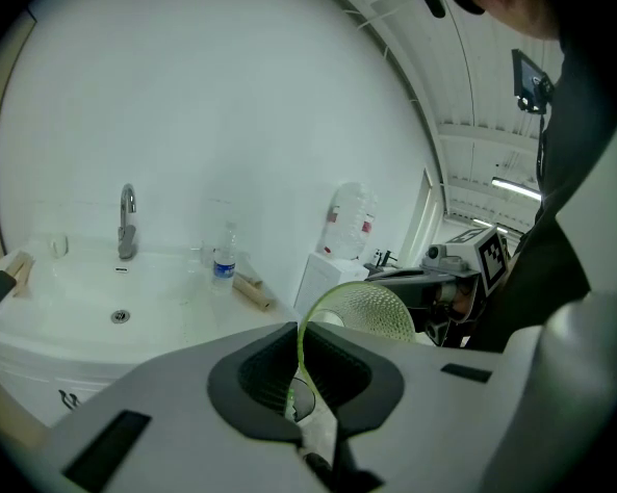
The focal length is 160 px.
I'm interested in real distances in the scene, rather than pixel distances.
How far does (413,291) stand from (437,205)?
206.49 inches

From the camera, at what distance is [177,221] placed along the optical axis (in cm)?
50.2

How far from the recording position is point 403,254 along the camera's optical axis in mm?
3043

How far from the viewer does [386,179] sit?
4.486 feet

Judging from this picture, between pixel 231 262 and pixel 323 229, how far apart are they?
70.9cm

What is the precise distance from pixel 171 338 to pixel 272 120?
91.1 centimetres

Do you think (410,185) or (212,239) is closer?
(212,239)

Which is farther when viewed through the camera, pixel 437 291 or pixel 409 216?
pixel 409 216

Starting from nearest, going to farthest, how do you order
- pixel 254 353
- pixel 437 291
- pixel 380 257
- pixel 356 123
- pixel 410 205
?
pixel 254 353
pixel 437 291
pixel 356 123
pixel 380 257
pixel 410 205

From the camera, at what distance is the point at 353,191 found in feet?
2.841

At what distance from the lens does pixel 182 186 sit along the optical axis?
476 mm

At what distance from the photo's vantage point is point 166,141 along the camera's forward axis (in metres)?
0.380

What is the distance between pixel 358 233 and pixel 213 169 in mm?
791

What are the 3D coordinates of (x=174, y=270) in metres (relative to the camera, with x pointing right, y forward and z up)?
(-0.496, 0.465, -0.092)

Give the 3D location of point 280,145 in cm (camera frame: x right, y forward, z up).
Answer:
(-12.9, 66.6, 48.7)

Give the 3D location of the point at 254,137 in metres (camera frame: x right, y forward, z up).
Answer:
(-0.231, 0.581, 0.478)

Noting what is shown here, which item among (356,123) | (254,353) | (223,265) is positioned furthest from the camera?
(356,123)

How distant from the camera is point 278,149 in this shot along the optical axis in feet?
2.195

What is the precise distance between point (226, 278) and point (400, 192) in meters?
1.953

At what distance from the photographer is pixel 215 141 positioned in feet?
1.626

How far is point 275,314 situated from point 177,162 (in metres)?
0.647

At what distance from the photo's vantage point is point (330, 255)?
0.973 m
